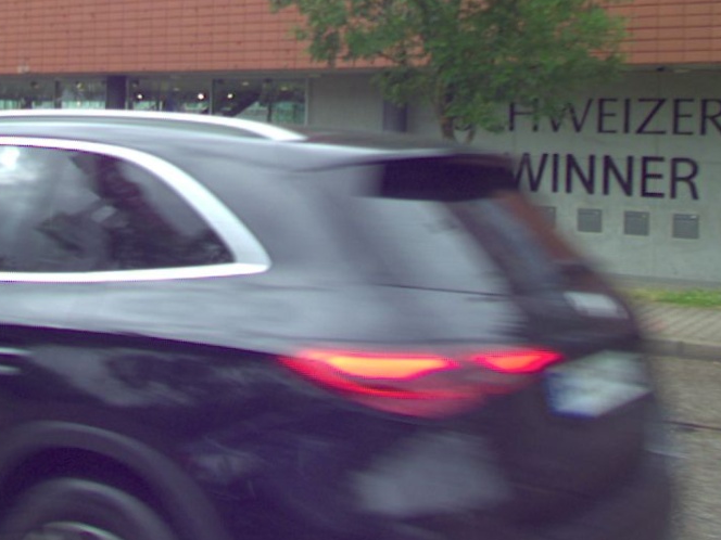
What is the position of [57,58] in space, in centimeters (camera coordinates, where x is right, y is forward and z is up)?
(-743, 2557, 502)

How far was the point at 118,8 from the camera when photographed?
2469 cm

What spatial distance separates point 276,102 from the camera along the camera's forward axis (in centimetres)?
266

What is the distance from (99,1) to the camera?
81.8 feet

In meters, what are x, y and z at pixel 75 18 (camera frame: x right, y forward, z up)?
(-6.88, 25.26, 5.89)

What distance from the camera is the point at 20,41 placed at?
26.0 meters

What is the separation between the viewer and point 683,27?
2011 cm

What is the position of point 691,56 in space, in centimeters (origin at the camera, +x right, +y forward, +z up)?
(554, 2007, 362)

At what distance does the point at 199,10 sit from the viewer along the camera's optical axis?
23836 mm

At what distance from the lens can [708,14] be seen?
1992 centimetres

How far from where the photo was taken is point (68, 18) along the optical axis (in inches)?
1000

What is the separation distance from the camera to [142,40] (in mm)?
24508
